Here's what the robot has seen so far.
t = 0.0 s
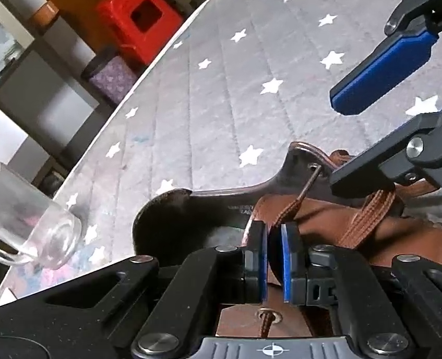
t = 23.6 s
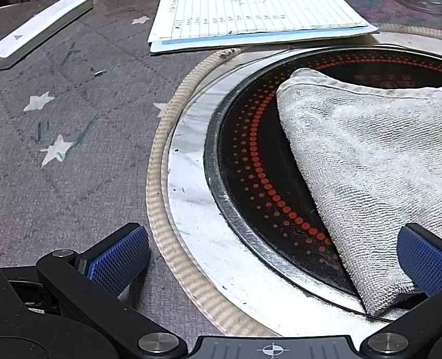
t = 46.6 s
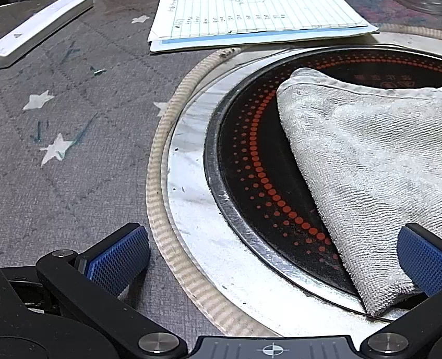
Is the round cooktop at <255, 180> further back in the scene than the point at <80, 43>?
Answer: No.
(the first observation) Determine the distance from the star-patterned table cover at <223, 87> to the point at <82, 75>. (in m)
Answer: 1.897 m.
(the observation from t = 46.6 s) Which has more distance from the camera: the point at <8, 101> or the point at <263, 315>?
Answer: The point at <8, 101>.
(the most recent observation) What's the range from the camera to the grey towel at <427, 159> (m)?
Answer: 0.167 m.
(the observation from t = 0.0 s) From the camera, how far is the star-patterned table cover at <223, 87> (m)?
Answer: 0.431 m.
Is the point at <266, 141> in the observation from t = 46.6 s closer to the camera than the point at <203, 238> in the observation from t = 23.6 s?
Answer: No.
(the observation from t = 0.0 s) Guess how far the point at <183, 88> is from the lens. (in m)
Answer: 0.486 m.
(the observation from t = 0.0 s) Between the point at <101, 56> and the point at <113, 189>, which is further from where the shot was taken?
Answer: The point at <101, 56>.
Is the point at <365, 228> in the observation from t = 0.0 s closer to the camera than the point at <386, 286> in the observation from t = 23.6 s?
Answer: No.
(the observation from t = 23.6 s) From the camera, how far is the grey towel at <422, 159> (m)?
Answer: 0.167 m.
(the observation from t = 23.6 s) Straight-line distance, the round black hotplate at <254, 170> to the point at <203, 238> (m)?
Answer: 0.046 m.
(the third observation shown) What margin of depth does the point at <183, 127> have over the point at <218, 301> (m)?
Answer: 0.080 m.
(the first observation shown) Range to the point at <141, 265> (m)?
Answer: 0.104 m.
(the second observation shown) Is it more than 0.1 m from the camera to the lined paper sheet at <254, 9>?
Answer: Yes.
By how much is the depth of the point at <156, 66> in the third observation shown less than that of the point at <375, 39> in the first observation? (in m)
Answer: 0.057 m.
